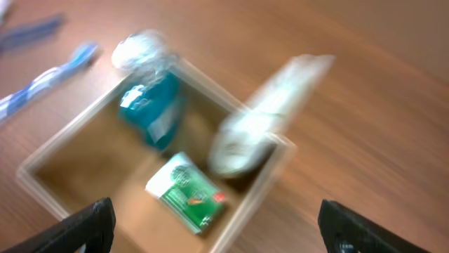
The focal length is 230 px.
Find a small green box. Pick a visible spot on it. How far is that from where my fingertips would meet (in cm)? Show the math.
Where the fingertips would meet: at (221, 209), depth ≈ 9.5 cm
Small green box: at (179, 185), depth ≈ 29.2 cm
Ahead = object depth - fingertip depth = 29.2 - 9.5 = 19.7 cm
Right of the fingertips ≈ -5.4 cm
Down from the fingertips ≈ 4.2 cm
Total distance = sqrt(ahead^2 + right^2 + down^2) = sqrt(19.7^2 + (-5.4)^2 + 4.2^2) = 20.9 cm
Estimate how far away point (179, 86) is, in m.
0.287
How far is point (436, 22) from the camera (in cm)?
37.6
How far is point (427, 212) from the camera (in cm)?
34.0
